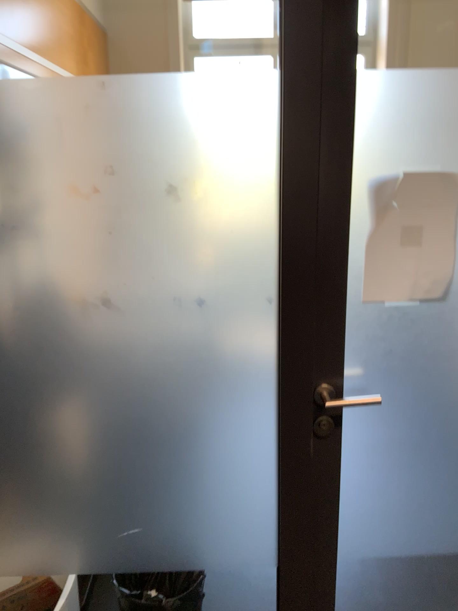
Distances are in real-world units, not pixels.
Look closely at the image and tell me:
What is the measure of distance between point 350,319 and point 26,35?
7.91 ft

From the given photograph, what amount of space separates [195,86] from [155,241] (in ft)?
1.11

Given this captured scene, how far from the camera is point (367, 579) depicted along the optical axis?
1937 mm

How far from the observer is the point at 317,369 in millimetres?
1210

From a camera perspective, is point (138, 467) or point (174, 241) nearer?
point (174, 241)

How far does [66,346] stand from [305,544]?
81 cm

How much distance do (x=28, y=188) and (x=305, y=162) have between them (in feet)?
1.96

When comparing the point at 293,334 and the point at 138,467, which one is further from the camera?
the point at 138,467

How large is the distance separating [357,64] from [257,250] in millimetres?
440

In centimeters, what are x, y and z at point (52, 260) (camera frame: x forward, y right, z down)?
(115, -39, -9)

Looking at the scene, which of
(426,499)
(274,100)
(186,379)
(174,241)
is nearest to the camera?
(274,100)

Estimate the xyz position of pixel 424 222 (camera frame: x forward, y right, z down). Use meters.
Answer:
(1.16, 0.45, -0.17)

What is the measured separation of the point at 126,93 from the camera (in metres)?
1.07

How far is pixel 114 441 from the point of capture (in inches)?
50.2

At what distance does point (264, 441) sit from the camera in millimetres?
1295

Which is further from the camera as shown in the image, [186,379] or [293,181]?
[186,379]

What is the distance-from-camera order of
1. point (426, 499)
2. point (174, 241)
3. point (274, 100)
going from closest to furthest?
point (274, 100), point (174, 241), point (426, 499)

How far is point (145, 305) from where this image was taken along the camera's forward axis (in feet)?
3.89

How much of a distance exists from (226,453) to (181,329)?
35cm

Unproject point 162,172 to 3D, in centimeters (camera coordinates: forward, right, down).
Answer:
(111, -14, -28)

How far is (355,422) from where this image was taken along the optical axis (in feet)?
4.32

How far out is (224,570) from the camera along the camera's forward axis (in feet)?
4.60

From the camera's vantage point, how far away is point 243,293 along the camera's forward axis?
118 centimetres
